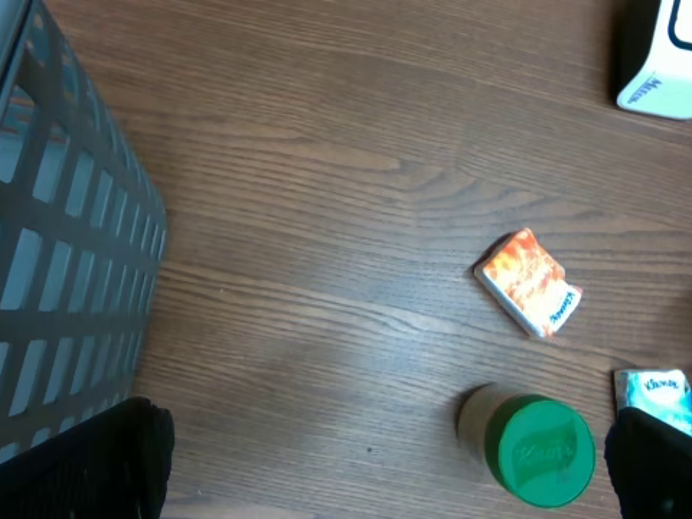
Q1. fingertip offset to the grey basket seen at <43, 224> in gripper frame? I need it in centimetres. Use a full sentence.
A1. To touch the grey basket seen at <43, 224>, the robot must shift its gripper 11.5 cm left, 1.4 cm up and 7.6 cm forward.

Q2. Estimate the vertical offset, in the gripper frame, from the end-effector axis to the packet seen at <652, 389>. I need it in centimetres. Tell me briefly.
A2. It's 18.1 cm down in the gripper's frame.

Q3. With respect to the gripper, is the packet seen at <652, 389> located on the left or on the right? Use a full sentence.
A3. To center on the packet seen at <652, 389>, the arm must translate right.

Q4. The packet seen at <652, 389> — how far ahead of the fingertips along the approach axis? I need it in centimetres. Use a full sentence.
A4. Only counting the approach direction, the packet seen at <652, 389> is forward of the fingertip plane by 21.4 cm.

